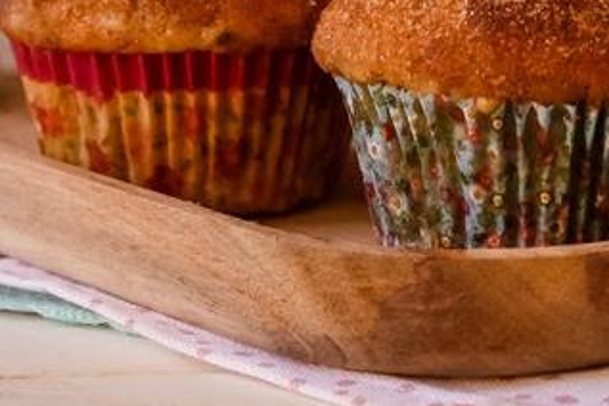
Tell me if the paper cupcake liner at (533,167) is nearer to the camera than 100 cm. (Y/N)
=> Y
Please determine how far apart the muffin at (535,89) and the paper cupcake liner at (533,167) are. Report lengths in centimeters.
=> 1.9 cm
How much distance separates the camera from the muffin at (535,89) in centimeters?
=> 59.6 cm
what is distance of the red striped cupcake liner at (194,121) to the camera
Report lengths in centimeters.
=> 65.0 cm
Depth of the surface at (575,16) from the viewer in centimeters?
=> 60.1 cm
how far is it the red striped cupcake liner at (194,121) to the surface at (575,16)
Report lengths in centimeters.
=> 9.3 cm
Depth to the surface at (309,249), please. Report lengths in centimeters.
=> 59.3 cm
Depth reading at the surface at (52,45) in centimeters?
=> 64.9 cm
